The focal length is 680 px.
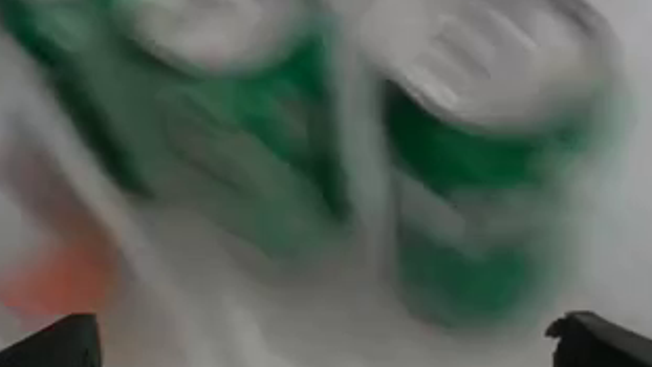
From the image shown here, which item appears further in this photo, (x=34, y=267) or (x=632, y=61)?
(x=632, y=61)

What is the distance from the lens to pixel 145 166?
0.962ft

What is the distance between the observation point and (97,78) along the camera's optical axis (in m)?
0.25

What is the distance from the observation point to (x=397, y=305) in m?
0.28

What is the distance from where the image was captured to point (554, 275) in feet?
0.93

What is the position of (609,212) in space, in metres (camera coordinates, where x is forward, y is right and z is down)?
(0.297, 0.117, 0.013)

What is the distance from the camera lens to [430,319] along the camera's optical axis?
0.28m

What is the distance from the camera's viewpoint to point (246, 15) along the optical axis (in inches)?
8.03

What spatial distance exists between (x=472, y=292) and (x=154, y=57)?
0.13m

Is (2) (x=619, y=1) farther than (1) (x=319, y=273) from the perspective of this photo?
Yes

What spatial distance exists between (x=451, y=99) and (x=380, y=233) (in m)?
0.13

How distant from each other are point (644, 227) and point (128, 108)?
213 mm

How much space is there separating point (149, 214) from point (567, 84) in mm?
208

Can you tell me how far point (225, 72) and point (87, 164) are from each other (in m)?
0.17

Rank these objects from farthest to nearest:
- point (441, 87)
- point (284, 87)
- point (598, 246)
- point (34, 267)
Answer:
point (598, 246)
point (34, 267)
point (284, 87)
point (441, 87)

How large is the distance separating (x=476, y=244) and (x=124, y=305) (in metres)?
0.16

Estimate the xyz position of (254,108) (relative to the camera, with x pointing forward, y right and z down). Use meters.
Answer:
(0.211, -0.022, -0.023)

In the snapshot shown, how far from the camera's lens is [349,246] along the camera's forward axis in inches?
11.85

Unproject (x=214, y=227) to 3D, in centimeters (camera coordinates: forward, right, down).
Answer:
(31.6, -5.2, 2.1)

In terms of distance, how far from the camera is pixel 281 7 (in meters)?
0.21

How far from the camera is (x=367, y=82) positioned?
0.35 metres

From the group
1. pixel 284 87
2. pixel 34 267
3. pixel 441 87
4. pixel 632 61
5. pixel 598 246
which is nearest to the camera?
pixel 441 87

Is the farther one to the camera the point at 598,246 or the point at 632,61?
the point at 632,61
